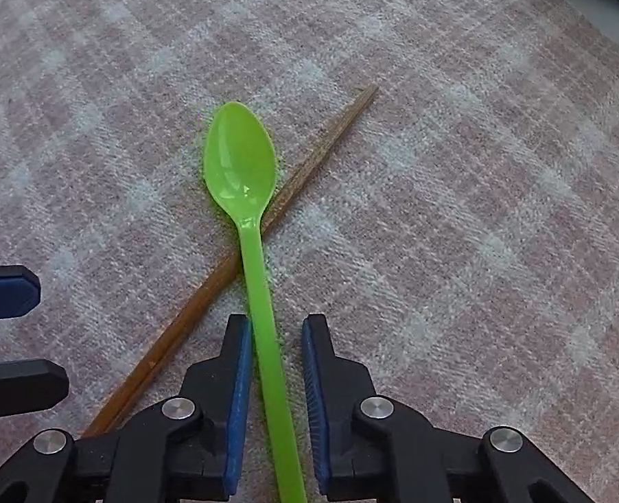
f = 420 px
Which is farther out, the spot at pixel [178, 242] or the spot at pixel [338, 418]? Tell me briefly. The spot at pixel [178, 242] is farther.
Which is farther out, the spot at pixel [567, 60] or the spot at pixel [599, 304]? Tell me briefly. The spot at pixel [567, 60] is farther.
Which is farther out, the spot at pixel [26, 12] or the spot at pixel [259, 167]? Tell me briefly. The spot at pixel [26, 12] is farther.
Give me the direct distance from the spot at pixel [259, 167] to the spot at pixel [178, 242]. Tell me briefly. ~3.7 centimetres
